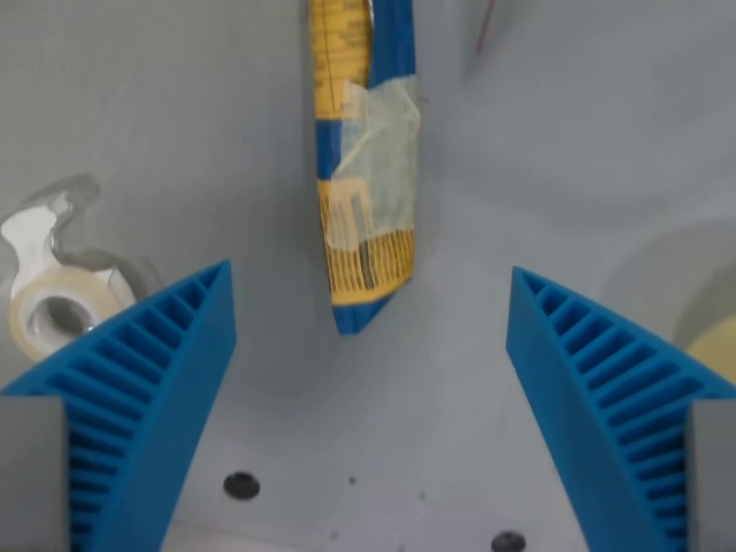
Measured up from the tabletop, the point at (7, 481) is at 21.0 cm.
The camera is 27.6 cm above the tabletop.
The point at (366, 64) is 3.1 cm above the tabletop.
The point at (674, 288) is 0.0 cm above the tabletop.
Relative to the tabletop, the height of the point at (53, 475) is 20.9 cm.
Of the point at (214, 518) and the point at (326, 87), the point at (326, 87) is higher.
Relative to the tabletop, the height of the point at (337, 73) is 2.9 cm.
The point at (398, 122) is 2.6 cm above the tabletop.
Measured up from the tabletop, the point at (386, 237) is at 2.8 cm.
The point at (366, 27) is 3.1 cm above the tabletop.
